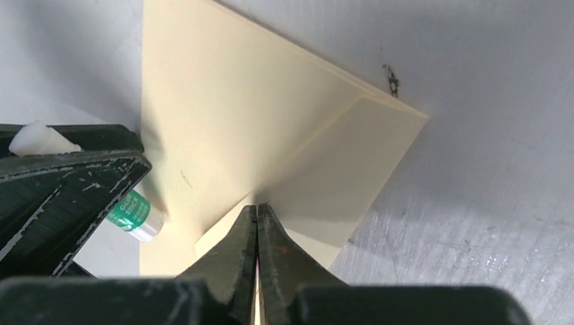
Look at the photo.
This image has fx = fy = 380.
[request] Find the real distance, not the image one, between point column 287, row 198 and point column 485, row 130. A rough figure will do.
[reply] 7 centimeters.
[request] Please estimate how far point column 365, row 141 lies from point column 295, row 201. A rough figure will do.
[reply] 4 centimeters.
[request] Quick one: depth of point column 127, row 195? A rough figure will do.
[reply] 18 centimeters.
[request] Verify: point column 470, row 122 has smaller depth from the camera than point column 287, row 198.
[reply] Yes.
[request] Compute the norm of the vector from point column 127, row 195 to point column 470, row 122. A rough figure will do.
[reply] 15 centimeters.
